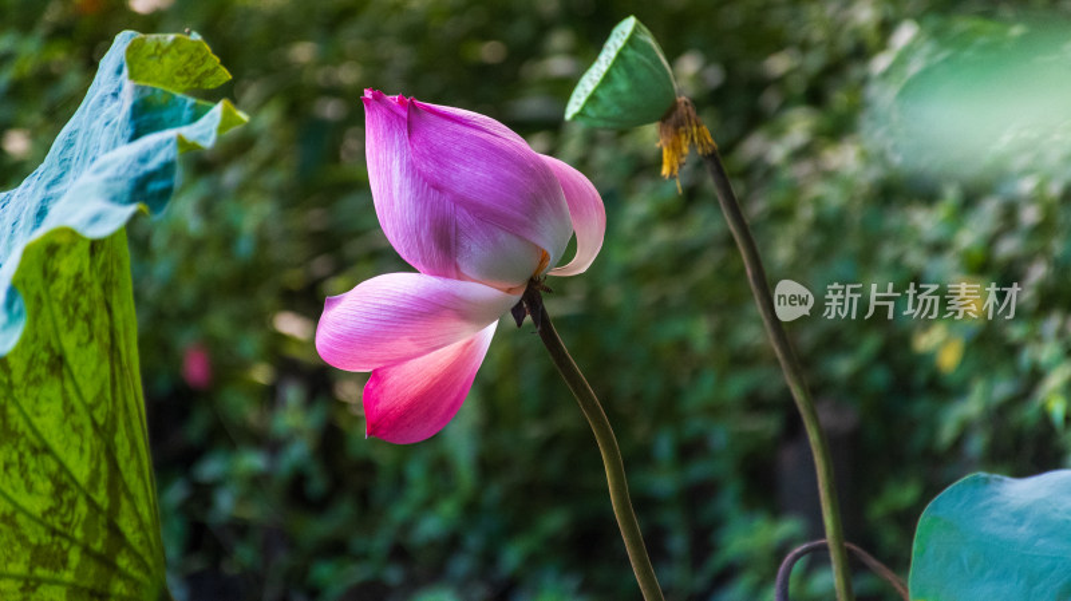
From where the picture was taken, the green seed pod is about 28.0 inches away.
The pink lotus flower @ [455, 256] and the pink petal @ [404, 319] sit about 1.5 inches from each other.
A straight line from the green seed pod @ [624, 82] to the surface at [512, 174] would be 3.6 inches long.
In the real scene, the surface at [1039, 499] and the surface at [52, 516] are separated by 19.9 inches, point to point.
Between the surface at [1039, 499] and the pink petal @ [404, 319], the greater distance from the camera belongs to the surface at [1039, 499].
